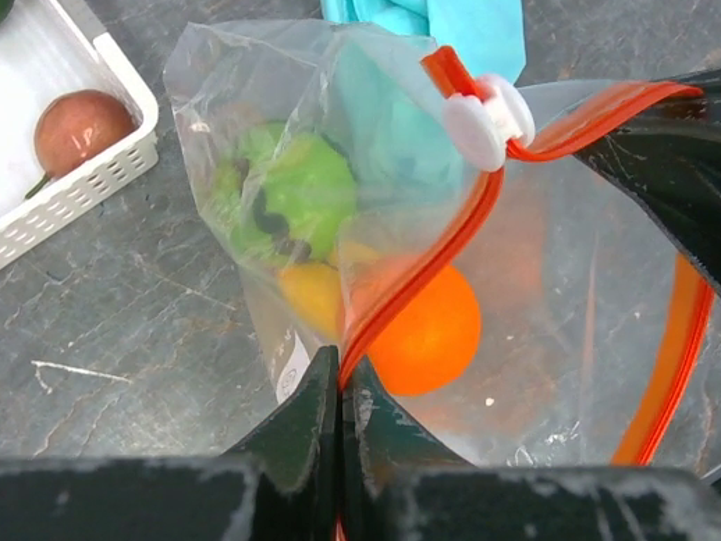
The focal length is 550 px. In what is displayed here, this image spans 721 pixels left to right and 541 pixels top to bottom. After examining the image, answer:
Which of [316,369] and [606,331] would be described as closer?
[316,369]

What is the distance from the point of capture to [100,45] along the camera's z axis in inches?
12.74

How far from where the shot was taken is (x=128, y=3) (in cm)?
41.2

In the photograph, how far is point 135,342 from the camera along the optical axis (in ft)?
1.264

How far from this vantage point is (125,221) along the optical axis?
15.49 inches

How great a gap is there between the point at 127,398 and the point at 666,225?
357mm

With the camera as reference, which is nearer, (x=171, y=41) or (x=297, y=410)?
(x=297, y=410)

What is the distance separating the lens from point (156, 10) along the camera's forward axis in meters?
0.416

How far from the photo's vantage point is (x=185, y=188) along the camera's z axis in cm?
40.5

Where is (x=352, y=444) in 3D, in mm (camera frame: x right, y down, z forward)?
(-1, 27, 84)

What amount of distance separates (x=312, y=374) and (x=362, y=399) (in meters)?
0.019

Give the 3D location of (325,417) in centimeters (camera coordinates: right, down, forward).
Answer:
(-0.6, 2.6, 9.4)

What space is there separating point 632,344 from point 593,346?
38 mm

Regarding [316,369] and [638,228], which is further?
[638,228]

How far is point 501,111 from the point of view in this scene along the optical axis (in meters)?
0.096

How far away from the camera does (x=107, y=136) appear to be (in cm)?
34.5

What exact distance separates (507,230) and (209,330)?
253mm

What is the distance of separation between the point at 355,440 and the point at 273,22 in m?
0.407

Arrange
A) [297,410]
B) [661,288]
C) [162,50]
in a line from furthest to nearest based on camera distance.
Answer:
[661,288]
[162,50]
[297,410]

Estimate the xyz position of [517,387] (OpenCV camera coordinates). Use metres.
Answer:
(0.128, 0.096, 0.443)

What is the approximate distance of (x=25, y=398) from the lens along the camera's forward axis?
0.366 meters

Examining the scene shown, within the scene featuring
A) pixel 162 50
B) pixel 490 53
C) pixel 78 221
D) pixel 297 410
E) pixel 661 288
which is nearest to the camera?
pixel 297 410

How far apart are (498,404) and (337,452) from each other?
1.238ft
